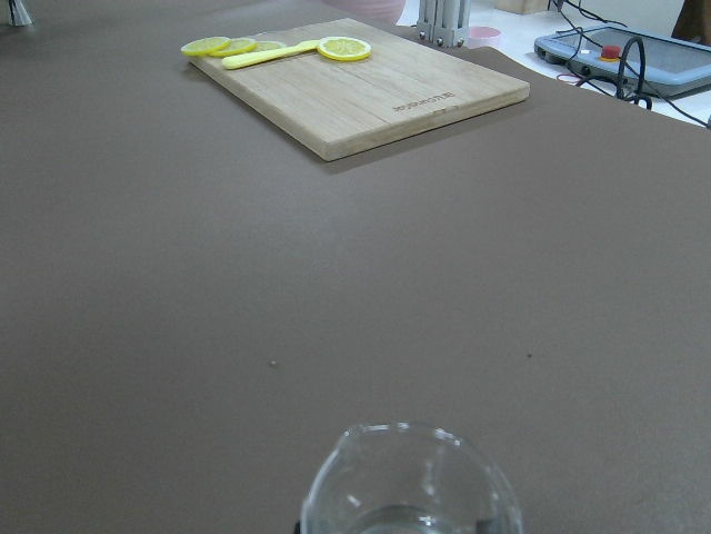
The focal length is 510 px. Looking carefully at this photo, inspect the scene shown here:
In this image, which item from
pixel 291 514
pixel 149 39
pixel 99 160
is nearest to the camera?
pixel 291 514

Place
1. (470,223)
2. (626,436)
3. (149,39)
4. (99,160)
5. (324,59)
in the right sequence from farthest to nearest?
(149,39) → (324,59) → (99,160) → (470,223) → (626,436)

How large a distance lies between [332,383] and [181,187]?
0.219 metres

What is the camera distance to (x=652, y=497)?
0.197m

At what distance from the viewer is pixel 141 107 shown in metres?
0.511

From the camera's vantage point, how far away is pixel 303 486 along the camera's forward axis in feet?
0.660

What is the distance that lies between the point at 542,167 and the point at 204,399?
1.015 ft

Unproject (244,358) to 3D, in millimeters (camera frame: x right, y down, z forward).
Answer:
(-55, 46, 253)

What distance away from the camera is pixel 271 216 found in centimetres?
35.4

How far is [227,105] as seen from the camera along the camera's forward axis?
1.688 feet

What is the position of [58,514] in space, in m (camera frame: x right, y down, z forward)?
(-0.113, 0.094, 0.193)

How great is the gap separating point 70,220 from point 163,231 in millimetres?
69

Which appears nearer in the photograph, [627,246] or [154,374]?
[154,374]

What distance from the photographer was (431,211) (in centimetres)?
35.7

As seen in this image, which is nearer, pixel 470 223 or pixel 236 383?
pixel 236 383

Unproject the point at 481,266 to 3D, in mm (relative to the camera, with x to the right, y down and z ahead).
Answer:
(75, 1, 309)

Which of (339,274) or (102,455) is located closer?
(102,455)

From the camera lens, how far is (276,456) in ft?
0.695

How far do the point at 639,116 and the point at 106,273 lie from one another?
47.5 centimetres

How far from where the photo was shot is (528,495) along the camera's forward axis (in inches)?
7.80

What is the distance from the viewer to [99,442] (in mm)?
217

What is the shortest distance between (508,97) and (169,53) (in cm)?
42.7

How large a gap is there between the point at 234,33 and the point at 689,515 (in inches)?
29.19
